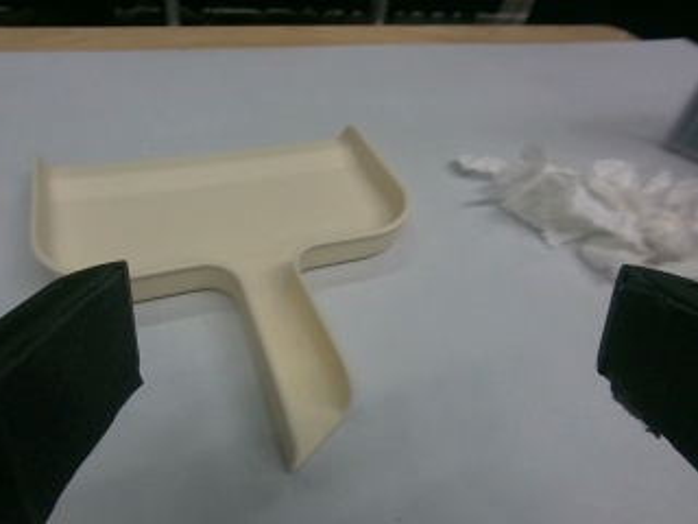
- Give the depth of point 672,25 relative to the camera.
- 1.089 meters
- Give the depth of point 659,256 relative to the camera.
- 0.258 meters
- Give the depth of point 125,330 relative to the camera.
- 0.083 meters
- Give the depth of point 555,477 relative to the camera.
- 0.174 meters
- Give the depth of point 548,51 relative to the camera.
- 0.499 meters
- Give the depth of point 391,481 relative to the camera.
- 0.162 meters
